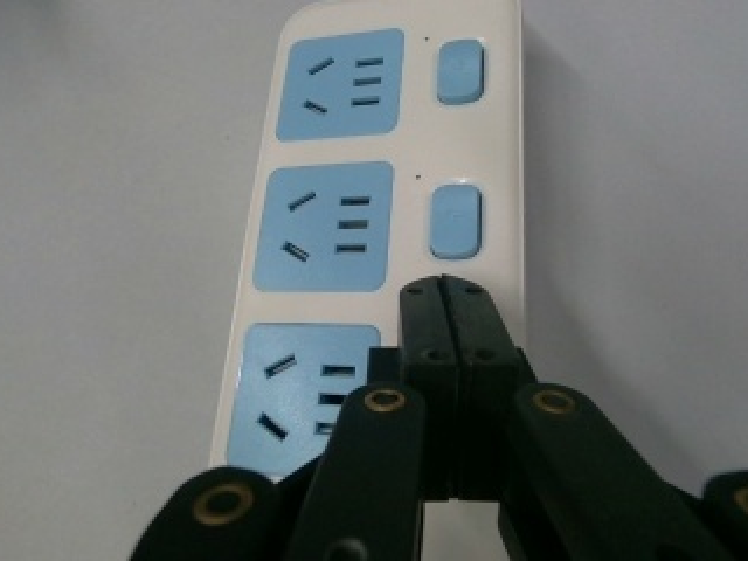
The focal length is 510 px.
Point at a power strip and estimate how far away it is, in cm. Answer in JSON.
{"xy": [386, 202], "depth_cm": 12.4}
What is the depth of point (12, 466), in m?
0.163
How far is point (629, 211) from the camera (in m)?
0.139
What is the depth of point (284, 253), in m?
0.127
